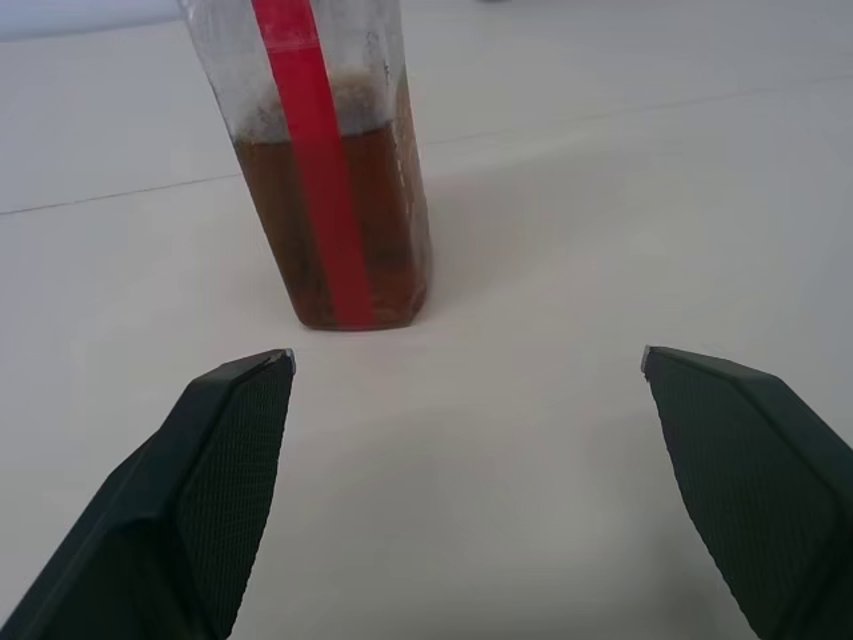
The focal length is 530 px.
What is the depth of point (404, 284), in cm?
16.5
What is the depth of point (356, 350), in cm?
17.1
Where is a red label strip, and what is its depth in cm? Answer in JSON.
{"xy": [285, 20], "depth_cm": 11.6}
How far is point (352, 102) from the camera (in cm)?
12.9
